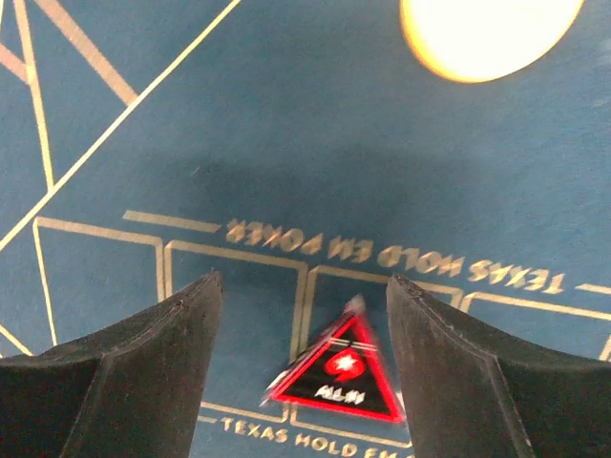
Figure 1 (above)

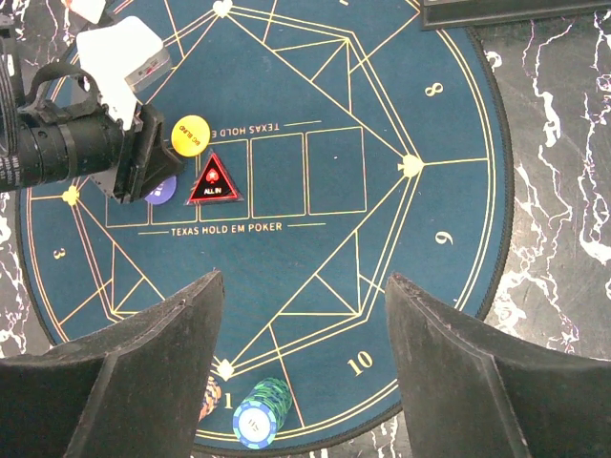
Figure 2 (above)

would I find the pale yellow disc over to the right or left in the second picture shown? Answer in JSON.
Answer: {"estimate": "left"}
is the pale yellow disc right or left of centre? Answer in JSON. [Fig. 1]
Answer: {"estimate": "right"}
